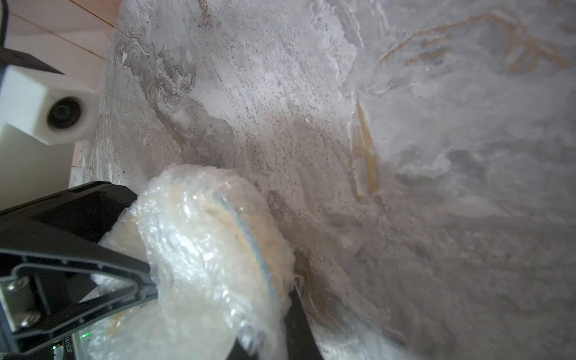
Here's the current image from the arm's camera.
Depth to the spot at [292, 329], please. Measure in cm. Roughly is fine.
Around 7 cm.
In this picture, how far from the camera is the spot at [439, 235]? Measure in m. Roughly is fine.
Depth: 0.09 m.
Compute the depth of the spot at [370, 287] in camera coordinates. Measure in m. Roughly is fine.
It's about 0.10 m away.
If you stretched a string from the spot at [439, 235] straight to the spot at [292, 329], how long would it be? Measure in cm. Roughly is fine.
Straight line: 7 cm.
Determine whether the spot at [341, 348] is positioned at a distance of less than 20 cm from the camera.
yes
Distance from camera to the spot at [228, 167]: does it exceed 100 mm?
yes
